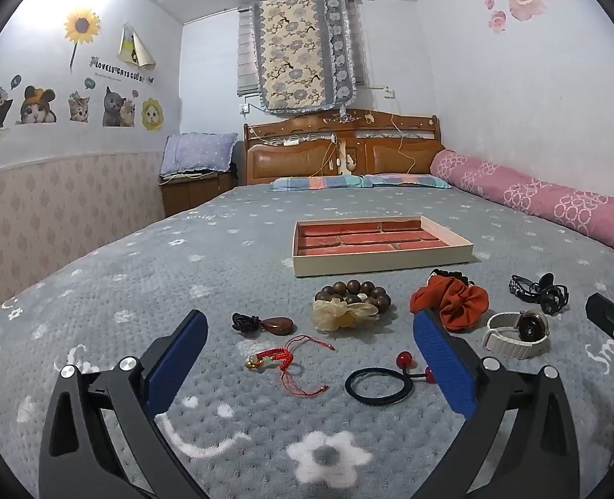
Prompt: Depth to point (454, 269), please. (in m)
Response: 0.378

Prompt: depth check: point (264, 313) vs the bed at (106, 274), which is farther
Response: bed at (106, 274)

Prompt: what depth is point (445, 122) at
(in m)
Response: 1.774

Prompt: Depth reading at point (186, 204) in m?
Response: 1.910

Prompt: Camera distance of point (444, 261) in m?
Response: 0.394

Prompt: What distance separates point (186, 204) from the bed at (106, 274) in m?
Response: 1.689

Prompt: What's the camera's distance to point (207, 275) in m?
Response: 0.404

